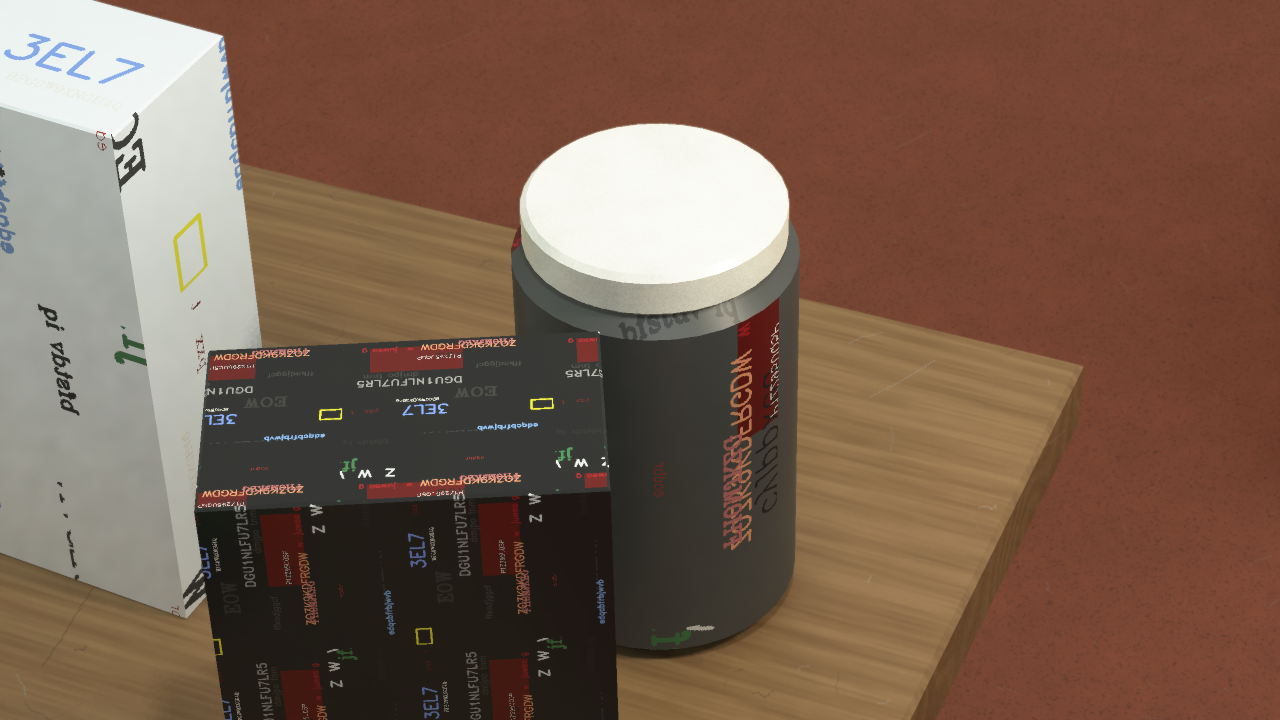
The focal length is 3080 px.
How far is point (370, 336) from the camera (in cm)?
111.0
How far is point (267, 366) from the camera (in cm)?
81.7
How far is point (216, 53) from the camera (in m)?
0.92
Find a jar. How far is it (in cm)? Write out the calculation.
Location: (678, 363)
Endpoints: (655, 124), (655, 649)
Span in pixels = 649 - 124 = 525 px
Actual span: about 16.6 cm
Depth = focal length * actual span / span in pixels = 3080 * 16.6 / 525 = 97.4 cm
